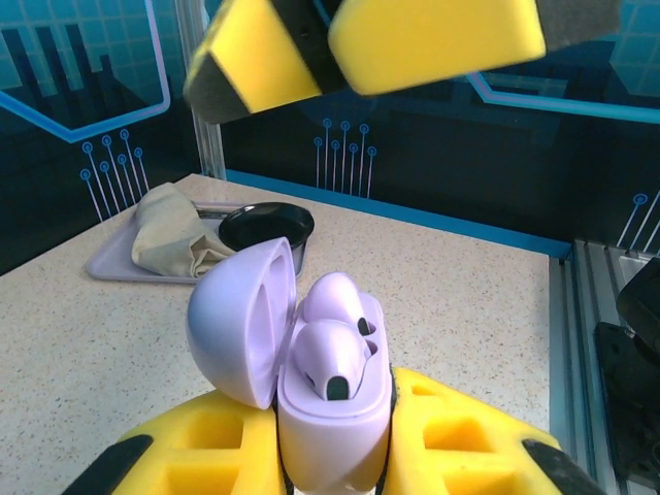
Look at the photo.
Of pixel (399, 75) and pixel (443, 227), the one farther from the camera is pixel (443, 227).
Seen from the camera, of pixel (492, 141) and pixel (583, 291) the further one is pixel (492, 141).
Between pixel (583, 291) and pixel (473, 95), the distance is 13.0 inches.
The distance between the lens and pixel (614, 66) is 20.9 inches.
